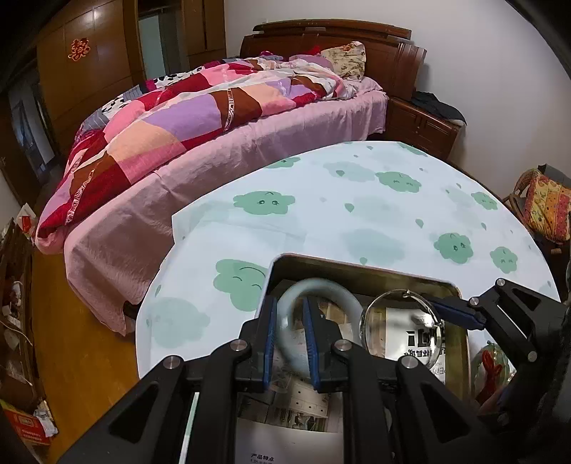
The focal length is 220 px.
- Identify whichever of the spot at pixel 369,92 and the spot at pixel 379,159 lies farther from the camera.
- The more distant is the spot at pixel 369,92.
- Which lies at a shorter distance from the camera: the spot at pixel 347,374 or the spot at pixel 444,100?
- The spot at pixel 347,374 is closer to the camera.
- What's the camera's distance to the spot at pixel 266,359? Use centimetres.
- Somewhere near 7.4 centimeters.
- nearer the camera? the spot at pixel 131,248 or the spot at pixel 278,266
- That's the spot at pixel 278,266.
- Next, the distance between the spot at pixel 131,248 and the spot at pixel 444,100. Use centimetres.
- 207.5 centimeters
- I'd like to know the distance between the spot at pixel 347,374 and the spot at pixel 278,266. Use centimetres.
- Roughly 9.4 centimeters in a straight line.
